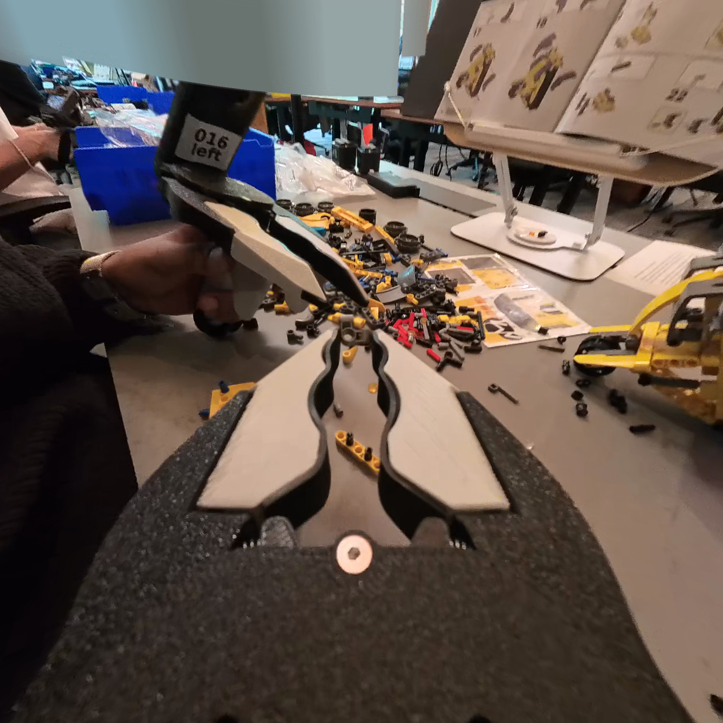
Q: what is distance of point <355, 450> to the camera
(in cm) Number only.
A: 20.1
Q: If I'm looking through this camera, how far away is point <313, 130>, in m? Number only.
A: 4.817
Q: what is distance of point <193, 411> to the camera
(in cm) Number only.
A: 22.6
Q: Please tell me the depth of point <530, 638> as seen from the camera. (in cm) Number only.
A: 4.3
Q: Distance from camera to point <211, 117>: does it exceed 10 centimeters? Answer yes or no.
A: Yes.
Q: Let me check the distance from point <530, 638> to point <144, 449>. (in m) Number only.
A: 0.231
